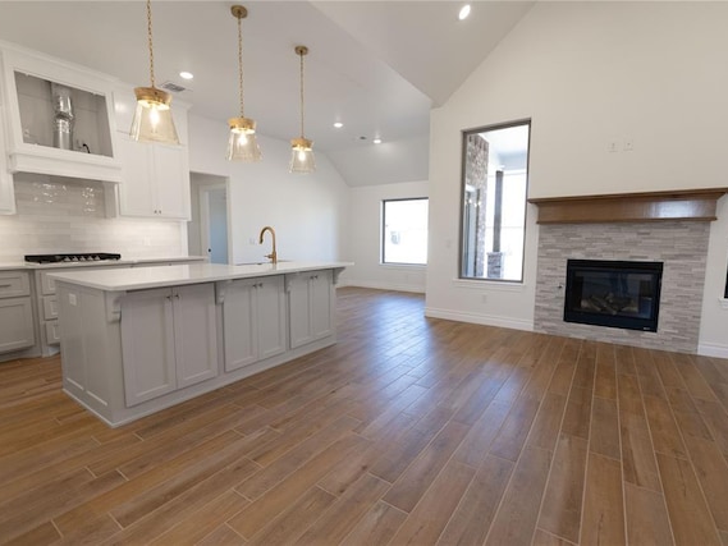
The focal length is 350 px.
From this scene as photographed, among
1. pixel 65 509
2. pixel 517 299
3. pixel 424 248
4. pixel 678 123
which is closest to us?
pixel 65 509

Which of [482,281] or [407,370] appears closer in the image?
[407,370]

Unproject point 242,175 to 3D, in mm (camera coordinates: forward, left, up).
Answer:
(6034, 2126, 1692)

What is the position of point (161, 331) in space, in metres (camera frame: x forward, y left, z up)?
(2.39, 1.41, -0.41)

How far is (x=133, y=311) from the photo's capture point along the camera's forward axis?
87.5 inches

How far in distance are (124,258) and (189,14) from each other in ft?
9.67

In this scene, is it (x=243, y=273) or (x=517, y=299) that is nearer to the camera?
(x=243, y=273)

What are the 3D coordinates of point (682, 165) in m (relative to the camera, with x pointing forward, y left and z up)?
(3.74, -3.20, 1.09)

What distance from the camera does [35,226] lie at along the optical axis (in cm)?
375

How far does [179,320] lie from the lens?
2.48 m

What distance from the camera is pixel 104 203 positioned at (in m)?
4.32

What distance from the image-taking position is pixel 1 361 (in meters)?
3.27

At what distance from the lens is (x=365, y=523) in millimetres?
1522

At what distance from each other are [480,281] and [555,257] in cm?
96

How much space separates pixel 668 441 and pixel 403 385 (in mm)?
1662

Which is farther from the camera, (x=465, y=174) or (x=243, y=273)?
(x=465, y=174)

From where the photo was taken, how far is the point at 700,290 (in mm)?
3816

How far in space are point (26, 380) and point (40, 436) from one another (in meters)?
1.21

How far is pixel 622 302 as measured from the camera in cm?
421

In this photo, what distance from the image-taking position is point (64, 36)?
10.2ft

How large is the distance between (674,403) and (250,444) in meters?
3.03

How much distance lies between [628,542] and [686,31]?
4598mm

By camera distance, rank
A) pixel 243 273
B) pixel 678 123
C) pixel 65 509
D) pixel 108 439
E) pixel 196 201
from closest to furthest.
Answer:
pixel 65 509 → pixel 108 439 → pixel 243 273 → pixel 678 123 → pixel 196 201
